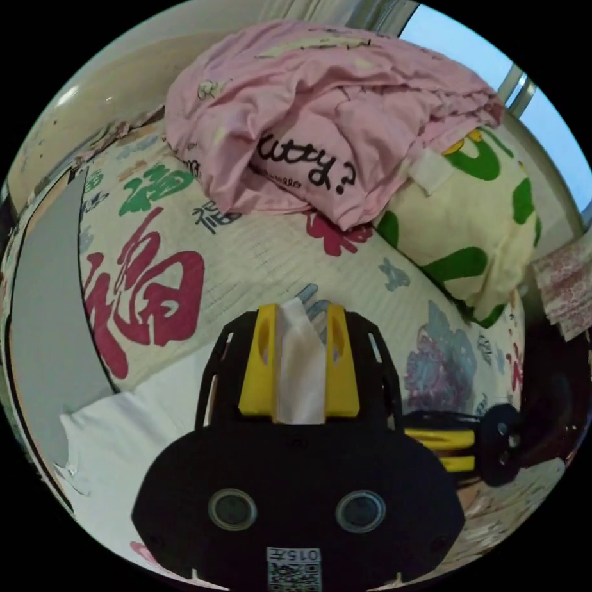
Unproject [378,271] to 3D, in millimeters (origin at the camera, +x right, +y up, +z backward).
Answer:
(121, 36, -247)

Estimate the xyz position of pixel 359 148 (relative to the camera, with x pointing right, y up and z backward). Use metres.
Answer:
(0.078, 0.188, -0.176)

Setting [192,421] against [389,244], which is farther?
[389,244]

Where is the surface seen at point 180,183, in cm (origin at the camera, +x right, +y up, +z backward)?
(-21.1, 20.5, -25.2)

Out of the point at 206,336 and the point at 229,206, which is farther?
the point at 229,206

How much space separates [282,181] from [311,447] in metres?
0.296

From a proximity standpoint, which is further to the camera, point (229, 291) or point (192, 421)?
point (229, 291)

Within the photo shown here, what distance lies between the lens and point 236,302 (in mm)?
189

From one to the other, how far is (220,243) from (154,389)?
0.185 m

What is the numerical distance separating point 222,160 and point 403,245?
0.950 ft

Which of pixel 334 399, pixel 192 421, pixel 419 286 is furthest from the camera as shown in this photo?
pixel 419 286

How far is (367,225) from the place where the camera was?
0.940 feet

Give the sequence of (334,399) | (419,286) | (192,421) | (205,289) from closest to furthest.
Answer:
(334,399) < (192,421) < (205,289) < (419,286)

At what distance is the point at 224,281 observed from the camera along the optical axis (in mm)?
196

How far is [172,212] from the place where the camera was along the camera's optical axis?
0.724 ft

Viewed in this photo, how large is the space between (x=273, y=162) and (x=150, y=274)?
0.221m

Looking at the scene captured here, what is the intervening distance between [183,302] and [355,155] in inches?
10.74

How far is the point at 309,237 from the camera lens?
0.247 m

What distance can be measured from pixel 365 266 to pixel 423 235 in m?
0.106

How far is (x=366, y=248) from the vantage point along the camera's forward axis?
262 mm

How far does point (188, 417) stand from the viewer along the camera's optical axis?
133 mm

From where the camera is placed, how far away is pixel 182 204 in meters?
0.231

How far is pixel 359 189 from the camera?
0.213 metres
